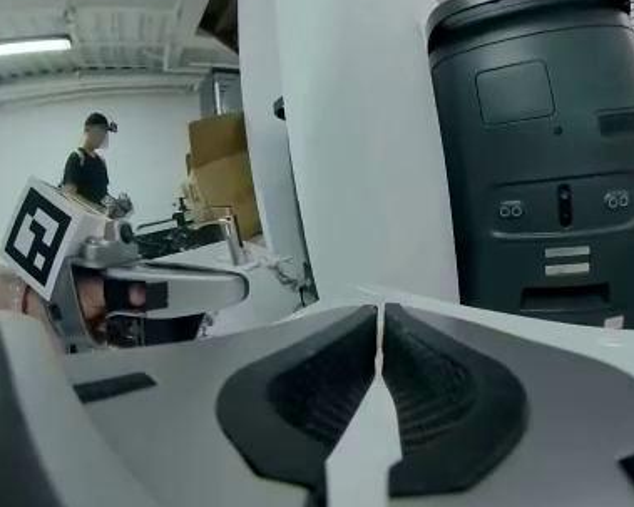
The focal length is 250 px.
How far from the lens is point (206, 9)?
1574 mm

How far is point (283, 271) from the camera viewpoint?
0.616m

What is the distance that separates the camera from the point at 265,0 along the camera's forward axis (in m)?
1.000

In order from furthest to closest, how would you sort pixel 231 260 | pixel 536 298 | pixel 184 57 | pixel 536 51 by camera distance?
pixel 184 57, pixel 231 260, pixel 536 298, pixel 536 51

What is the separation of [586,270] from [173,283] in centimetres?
66.5

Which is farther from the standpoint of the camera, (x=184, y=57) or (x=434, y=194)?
(x=184, y=57)

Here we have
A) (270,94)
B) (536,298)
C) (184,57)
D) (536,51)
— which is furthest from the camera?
(184,57)

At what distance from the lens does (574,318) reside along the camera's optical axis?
39.3 centimetres

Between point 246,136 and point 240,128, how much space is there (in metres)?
0.084

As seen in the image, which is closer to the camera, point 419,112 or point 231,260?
point 419,112

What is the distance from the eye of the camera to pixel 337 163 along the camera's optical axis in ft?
1.275

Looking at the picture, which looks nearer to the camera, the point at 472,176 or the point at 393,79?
the point at 393,79

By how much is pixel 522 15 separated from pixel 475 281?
2.033 feet

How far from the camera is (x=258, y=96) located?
110.1 centimetres

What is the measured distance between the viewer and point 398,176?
1.240ft

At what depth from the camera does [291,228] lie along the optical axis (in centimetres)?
124.0

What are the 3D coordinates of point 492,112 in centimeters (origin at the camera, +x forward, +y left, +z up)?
(37.6, -35.5, 28.0)

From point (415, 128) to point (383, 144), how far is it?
10.7 cm

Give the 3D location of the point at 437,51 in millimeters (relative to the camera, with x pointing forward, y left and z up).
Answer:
(405, -257, 458)

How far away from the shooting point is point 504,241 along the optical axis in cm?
45.6

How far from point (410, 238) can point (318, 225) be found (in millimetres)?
173

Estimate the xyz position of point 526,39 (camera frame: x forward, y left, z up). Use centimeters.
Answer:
(26.5, -40.0, 41.5)

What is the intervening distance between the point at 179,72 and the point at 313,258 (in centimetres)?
322.9
